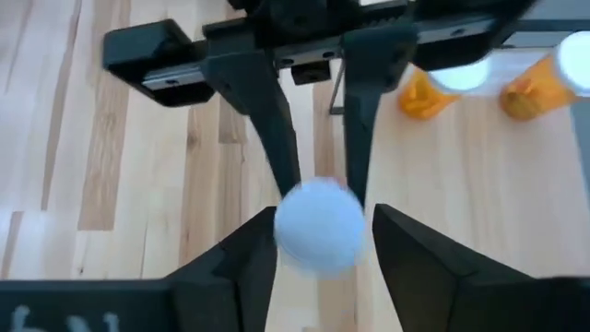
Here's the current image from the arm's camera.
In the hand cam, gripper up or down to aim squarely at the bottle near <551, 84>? Up
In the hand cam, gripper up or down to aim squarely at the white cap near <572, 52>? Up
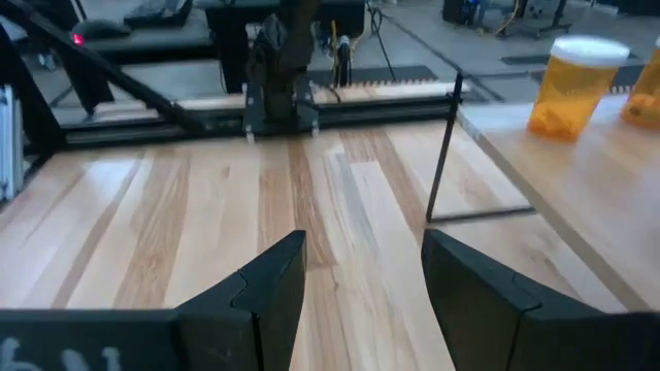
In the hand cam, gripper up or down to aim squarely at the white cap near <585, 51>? Up
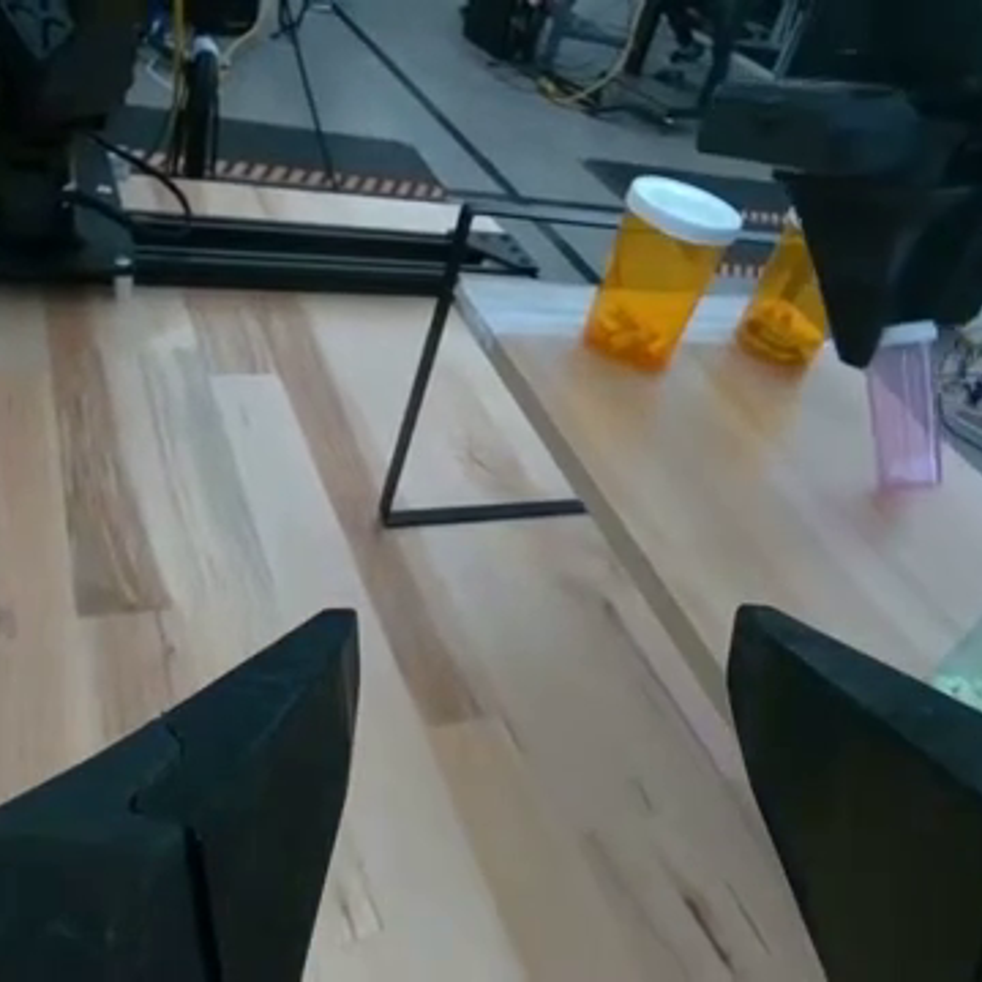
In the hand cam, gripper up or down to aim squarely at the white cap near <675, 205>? Up
